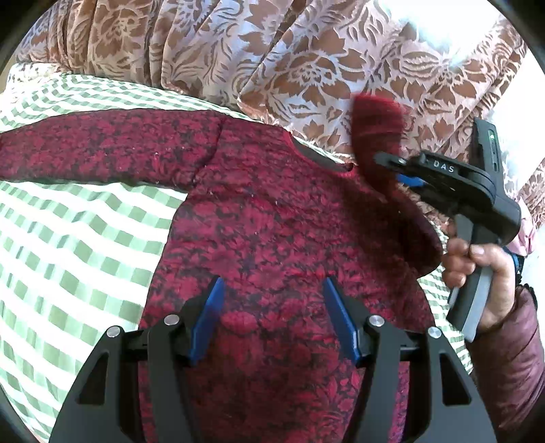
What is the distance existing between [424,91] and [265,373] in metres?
0.545

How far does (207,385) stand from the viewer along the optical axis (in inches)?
3.92

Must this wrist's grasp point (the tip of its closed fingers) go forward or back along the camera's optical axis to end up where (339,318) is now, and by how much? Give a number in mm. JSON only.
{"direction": "back", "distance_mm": 47}

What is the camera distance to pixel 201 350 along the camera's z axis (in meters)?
0.067

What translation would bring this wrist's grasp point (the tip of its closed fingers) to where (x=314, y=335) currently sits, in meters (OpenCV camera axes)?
(0.036, 0.053, 0.022)

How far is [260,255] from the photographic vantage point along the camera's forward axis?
0.564ft

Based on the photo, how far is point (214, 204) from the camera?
0.545 feet

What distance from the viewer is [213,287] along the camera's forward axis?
0.100 meters

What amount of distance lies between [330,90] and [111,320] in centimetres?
48.8

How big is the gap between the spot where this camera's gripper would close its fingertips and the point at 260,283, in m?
0.031

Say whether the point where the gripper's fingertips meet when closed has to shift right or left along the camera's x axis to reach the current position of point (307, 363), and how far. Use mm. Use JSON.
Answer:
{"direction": "right", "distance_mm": 28}

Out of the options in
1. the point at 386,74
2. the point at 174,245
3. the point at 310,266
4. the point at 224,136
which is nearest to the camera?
the point at 174,245

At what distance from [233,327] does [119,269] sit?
9.9 cm

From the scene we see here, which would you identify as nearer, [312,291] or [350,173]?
[312,291]

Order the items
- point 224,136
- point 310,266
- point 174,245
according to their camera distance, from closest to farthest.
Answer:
point 174,245, point 310,266, point 224,136

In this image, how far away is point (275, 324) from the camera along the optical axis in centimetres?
14.6

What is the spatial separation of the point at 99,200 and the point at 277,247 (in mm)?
175

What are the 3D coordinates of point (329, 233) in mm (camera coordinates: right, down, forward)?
(67, 5, 237)

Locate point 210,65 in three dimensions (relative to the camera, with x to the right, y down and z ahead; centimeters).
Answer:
(-11.7, -31.3, 30.0)

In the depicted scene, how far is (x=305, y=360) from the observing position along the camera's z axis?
0.447 feet

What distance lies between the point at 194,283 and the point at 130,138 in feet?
0.605

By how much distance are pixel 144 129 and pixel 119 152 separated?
5.1 cm

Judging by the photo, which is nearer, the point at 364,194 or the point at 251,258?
the point at 251,258

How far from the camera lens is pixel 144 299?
0.128m

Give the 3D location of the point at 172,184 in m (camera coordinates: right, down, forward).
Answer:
(-0.099, -0.044, 0.190)

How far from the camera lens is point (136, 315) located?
4.63 inches

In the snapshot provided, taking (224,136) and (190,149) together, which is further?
(224,136)
